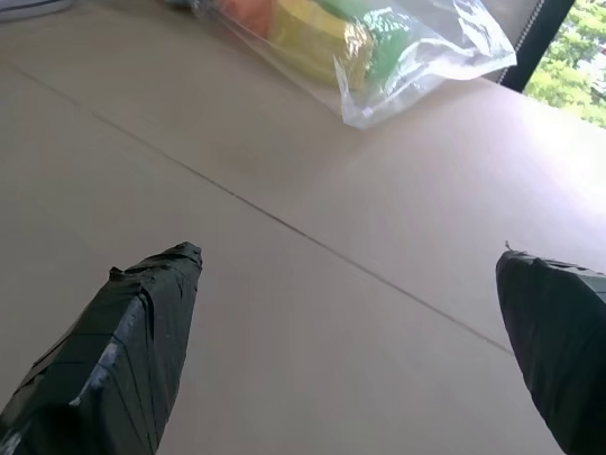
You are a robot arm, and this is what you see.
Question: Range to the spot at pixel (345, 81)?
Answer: 38.5 cm, roughly.

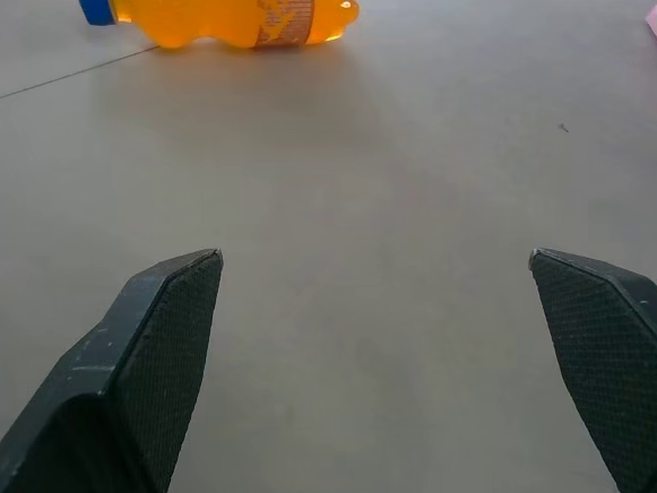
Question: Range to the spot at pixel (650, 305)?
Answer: 6.8 cm, roughly.

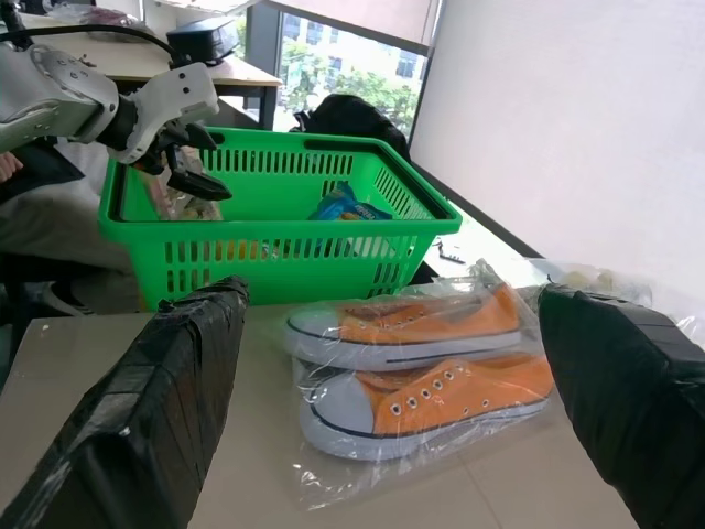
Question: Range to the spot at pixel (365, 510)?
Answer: 32.5 cm, roughly.

